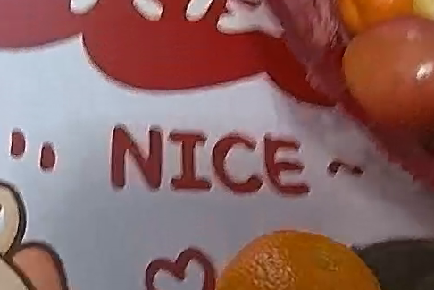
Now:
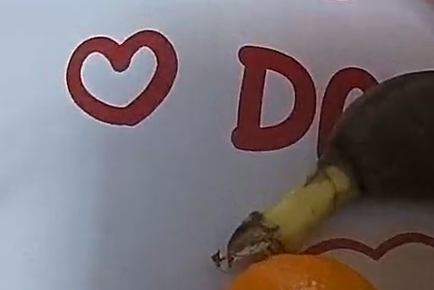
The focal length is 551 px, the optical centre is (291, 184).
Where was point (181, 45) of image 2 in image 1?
[214, 254]
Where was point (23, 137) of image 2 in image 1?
out of view
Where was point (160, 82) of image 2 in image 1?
[209, 284]
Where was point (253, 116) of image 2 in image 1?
out of view
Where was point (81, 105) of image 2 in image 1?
out of view
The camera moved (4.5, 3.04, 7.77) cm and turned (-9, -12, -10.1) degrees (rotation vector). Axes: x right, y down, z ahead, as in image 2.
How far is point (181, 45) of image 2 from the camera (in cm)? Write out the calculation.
Match in image 1: (214, 254)
Lens distortion: too large to triangulate
Depth by eye ≈ 14.8 cm
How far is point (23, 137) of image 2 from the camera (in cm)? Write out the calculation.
Match in image 1: out of view, so can't triangulate
Depth by eye ≈ 12.9 cm
